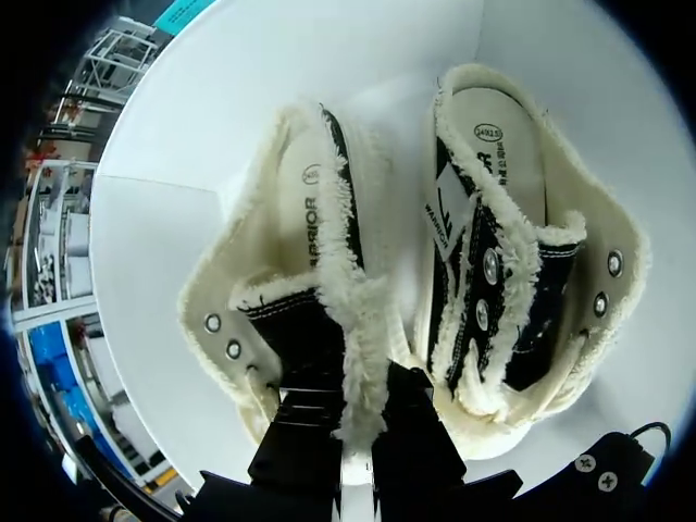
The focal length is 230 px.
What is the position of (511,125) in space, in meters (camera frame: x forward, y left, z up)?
(0.095, -0.095, 0.087)

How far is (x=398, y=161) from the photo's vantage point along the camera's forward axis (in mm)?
149

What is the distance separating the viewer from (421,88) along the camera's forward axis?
137 millimetres

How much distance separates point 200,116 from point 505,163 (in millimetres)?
193

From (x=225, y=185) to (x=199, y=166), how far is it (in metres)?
0.04

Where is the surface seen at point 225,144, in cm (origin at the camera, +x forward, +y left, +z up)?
(14.0, 10.2, 9.7)

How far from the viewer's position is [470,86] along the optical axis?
97 mm

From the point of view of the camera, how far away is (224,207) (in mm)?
192

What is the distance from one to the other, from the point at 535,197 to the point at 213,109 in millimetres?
209

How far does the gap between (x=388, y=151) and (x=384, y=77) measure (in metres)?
0.07

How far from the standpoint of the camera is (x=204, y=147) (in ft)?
0.42

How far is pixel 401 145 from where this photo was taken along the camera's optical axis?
0.15m

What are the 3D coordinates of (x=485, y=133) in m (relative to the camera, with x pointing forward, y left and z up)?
(0.103, -0.077, 0.080)

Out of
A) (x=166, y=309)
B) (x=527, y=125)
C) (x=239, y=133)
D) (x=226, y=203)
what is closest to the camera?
(x=527, y=125)

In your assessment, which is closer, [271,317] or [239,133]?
[271,317]

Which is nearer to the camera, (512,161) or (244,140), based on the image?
(512,161)

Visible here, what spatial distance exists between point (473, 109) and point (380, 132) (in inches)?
2.85

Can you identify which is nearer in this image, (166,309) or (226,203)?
(166,309)

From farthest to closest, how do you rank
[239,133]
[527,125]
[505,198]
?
[239,133]
[527,125]
[505,198]

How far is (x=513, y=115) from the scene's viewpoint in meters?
0.09

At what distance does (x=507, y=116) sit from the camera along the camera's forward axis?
0.310ft

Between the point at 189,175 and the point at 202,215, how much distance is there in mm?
40

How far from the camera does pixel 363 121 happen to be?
0.15 meters
